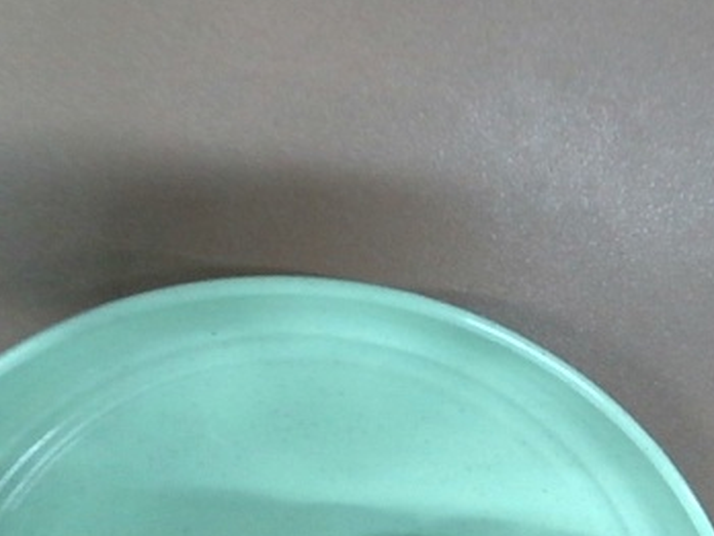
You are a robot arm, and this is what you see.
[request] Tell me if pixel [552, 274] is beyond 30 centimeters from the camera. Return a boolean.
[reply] false
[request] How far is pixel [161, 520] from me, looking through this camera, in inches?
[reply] 7.0 inches
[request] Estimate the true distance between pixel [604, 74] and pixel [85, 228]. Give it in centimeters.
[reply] 11.7 centimeters
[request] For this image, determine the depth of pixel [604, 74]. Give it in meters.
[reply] 0.170 meters
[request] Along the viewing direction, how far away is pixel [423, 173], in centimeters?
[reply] 17.3 centimeters
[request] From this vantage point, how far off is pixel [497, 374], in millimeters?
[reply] 163 millimeters
